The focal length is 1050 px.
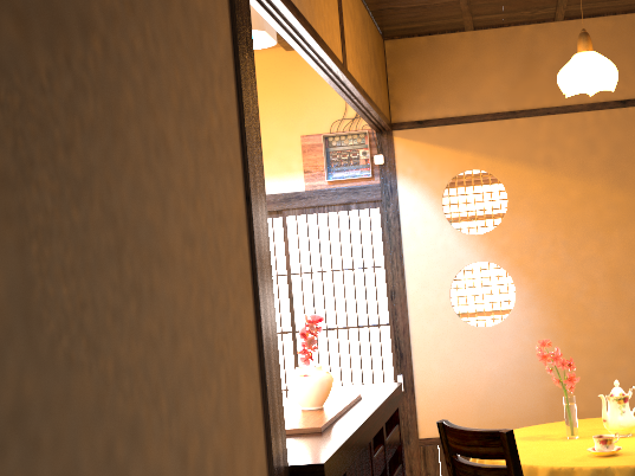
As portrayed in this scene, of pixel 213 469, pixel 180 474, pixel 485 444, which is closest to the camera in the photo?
pixel 180 474

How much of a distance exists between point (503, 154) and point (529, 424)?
1738 millimetres

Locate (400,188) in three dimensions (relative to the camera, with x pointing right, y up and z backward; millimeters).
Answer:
(539, 318, -6795)

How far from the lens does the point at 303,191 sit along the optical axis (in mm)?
6907

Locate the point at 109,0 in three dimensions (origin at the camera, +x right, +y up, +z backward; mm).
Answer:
(-386, 442, -2006)

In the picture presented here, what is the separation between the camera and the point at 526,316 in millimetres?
6624

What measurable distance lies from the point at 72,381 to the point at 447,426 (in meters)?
2.22

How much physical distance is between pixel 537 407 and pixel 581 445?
2.17 meters

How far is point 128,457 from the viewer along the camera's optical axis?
1877 mm

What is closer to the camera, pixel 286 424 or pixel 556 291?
pixel 286 424

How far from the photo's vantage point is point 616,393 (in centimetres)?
458

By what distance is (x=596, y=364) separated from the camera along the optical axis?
21.4 feet

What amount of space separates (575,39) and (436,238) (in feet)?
5.07

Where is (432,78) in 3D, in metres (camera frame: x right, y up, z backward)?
(0.74, 1.03, -6.78)

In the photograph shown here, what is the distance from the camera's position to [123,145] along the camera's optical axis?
2005 millimetres

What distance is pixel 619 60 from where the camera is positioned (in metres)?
6.56

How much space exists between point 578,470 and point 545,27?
3.52 meters

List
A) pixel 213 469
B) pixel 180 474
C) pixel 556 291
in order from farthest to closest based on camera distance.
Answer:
1. pixel 556 291
2. pixel 213 469
3. pixel 180 474

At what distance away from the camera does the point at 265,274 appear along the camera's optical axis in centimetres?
297

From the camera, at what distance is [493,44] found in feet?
22.0

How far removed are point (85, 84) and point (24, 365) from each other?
55cm

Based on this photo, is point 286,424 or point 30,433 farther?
point 286,424
